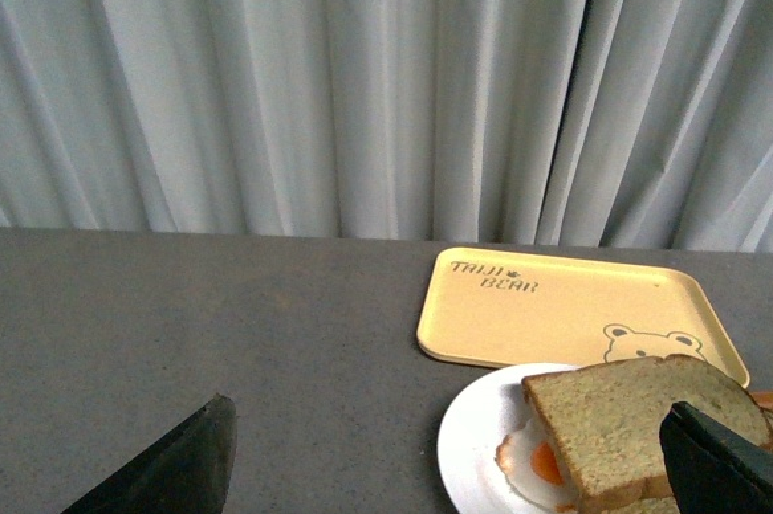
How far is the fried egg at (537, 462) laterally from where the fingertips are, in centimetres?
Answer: 9.4 cm to the right.
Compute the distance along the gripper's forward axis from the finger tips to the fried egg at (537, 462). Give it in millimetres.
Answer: About 199 mm.
